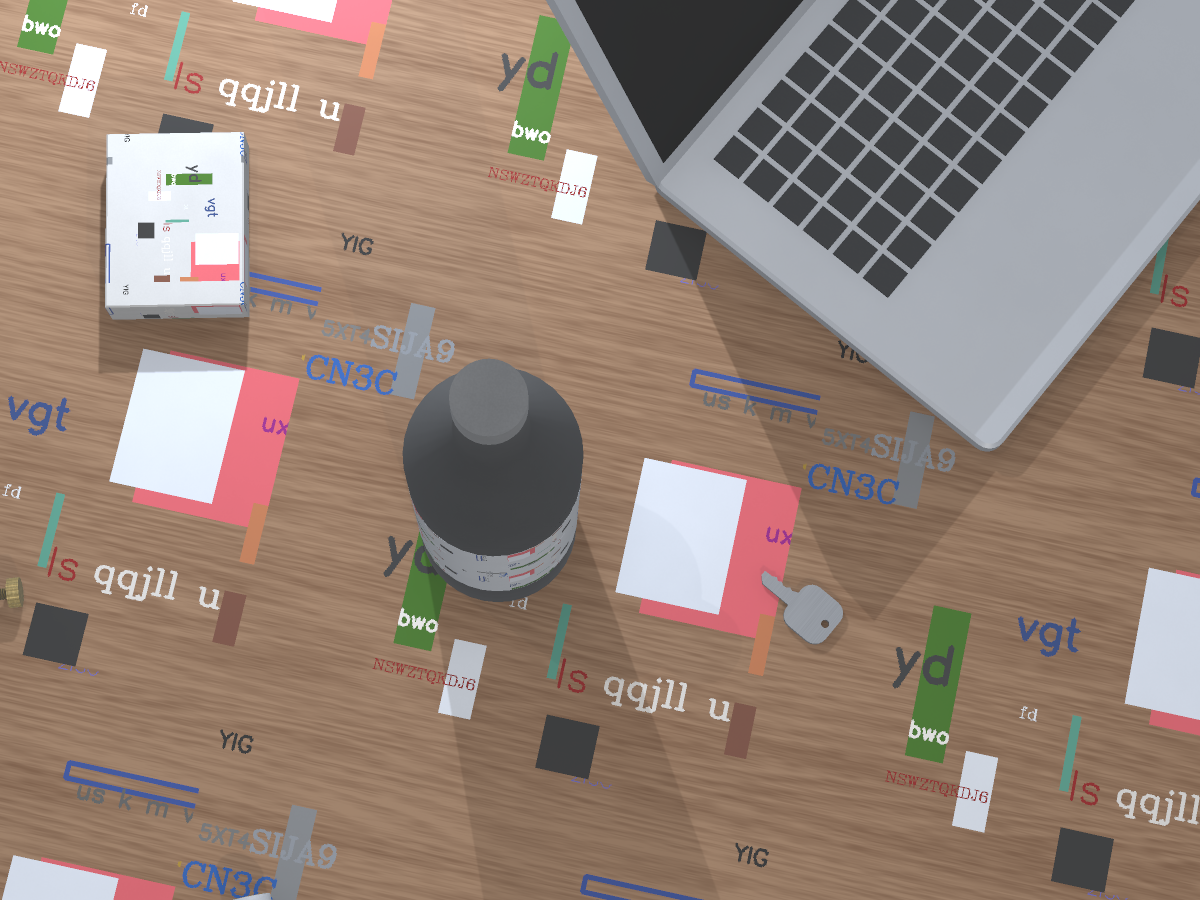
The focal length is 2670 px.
The key at column 806, row 609 or the bottle at column 495, row 480: which one is farther away from the camera? Reply in plain English.
The key is the more distant one.

Estimate the camera's range to the box at column 177, row 225. In centimeters, please. Reply in plain English.
130 centimeters, roughly.

Depth to the spot at column 466, row 410, please. In centimeters, please. Reply in plain English.
The camera is 101 centimeters from the spot at column 466, row 410.

What's the depth to the spot at column 801, row 274, in centimeters? Reply in plain English.
The camera is 132 centimeters from the spot at column 801, row 274.

Let me know the depth of the spot at column 1011, row 96. In centimeters, please. Reply in plain English.
It's roughly 134 centimeters from the lens.

Estimate the distance between the camera and the spot at column 930, row 687. In centimeters, please. Reply in plain English.
129 centimeters or so.

